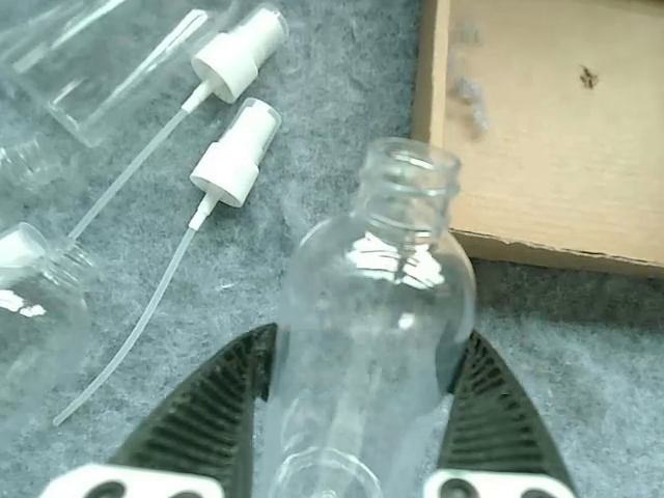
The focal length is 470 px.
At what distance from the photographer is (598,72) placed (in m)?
0.223

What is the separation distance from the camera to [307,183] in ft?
0.662

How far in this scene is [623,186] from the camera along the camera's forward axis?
21.2cm

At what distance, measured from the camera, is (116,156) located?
0.197m

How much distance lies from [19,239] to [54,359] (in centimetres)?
4.7

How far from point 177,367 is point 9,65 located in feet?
0.489

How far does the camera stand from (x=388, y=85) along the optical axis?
0.703 feet

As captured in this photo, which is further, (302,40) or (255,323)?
(302,40)

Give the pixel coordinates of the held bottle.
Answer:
[379, 281]

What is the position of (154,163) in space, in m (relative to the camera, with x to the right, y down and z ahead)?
(-0.080, -0.036, 0.198)

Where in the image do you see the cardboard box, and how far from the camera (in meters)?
[550,136], 0.214 meters

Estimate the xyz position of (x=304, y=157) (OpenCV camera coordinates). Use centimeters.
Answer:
(-1.7, -4.0, 20.4)

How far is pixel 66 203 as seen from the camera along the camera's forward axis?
19.1cm

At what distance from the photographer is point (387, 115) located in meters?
0.211

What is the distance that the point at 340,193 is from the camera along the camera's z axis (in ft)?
0.664

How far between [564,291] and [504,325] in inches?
1.24

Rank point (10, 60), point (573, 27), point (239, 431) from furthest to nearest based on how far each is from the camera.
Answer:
point (573, 27)
point (10, 60)
point (239, 431)

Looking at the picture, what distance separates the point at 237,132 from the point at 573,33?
0.168 metres

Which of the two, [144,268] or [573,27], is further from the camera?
[573,27]
